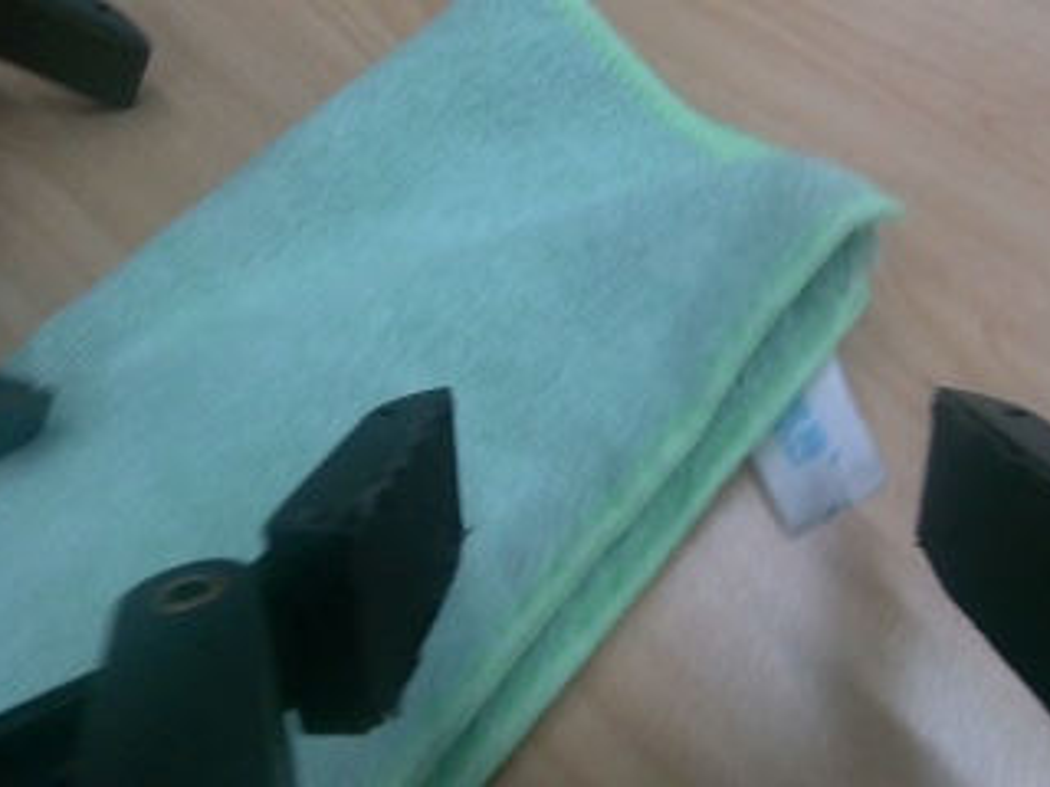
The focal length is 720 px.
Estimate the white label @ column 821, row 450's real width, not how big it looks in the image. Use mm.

~23 millimeters

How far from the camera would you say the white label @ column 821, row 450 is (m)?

~0.131 meters

